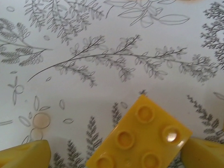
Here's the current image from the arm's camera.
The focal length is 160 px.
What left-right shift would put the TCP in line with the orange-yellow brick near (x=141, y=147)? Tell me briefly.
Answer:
About 0.4 in right.
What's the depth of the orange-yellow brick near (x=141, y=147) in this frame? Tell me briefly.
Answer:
Looks like 3.1 in.
